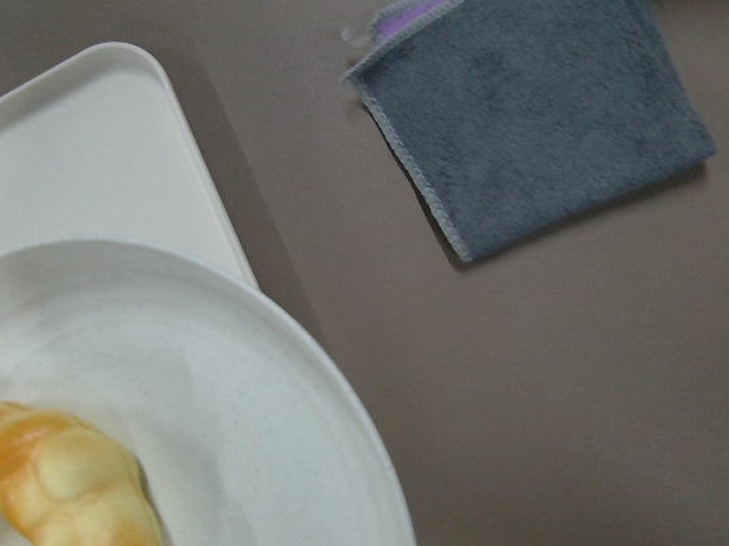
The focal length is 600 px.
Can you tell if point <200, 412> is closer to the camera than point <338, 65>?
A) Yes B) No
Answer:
A
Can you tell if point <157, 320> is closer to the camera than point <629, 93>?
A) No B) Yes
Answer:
B
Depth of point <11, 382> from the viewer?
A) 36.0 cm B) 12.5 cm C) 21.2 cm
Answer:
C
